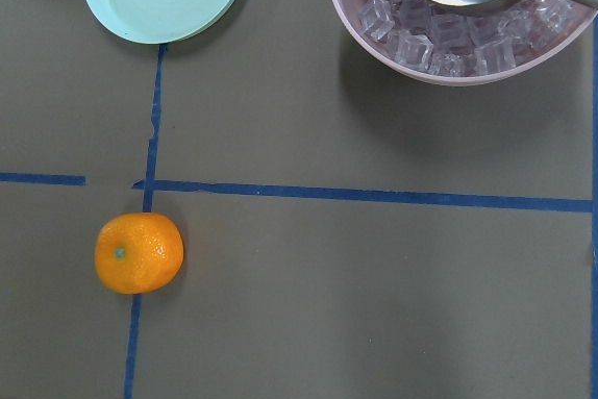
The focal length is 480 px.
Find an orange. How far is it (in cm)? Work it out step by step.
Pixel: (140, 245)
Edges: (139, 214), (139, 292)
Span in pixels = 292 - 214 = 78 px
Actual span ≈ 6.8 cm
Depth = focal length × actual span / span in pixels = 480 × 6.8 / 78 = 41.8 cm
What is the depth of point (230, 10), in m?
0.474
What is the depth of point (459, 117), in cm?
41.8
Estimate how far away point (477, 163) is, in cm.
41.0
